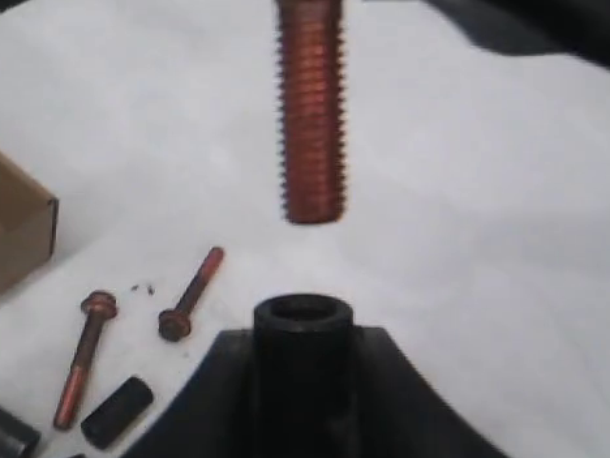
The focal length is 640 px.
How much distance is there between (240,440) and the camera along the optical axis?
96 mm

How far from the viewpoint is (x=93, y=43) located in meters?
0.514

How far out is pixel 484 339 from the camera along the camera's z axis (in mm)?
447

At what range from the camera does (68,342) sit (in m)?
0.352

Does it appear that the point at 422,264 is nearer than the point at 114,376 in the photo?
No

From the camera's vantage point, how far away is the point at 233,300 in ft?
1.327

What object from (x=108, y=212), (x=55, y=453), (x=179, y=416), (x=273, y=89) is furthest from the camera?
(x=273, y=89)

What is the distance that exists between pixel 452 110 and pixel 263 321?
1.788 ft

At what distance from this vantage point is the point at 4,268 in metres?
0.345

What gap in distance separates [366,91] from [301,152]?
0.511m

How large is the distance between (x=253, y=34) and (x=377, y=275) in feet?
0.902

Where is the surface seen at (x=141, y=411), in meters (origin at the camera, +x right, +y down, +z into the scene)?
(-0.083, 0.093, 0.333)

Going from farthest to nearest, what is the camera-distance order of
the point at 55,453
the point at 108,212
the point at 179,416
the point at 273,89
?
the point at 273,89, the point at 108,212, the point at 55,453, the point at 179,416

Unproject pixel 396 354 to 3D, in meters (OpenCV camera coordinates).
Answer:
(0.015, 0.020, 0.105)

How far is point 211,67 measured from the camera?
0.545m

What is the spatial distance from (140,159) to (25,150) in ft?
0.243

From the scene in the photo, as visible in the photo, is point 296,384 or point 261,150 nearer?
point 296,384

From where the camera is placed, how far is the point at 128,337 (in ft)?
1.200

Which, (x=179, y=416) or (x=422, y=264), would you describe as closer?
(x=179, y=416)

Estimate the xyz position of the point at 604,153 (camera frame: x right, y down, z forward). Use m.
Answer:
(0.297, -0.076, 0.647)

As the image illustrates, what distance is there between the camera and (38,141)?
433 mm

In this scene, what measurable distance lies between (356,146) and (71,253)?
252 mm

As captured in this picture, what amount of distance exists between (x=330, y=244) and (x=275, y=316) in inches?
13.67
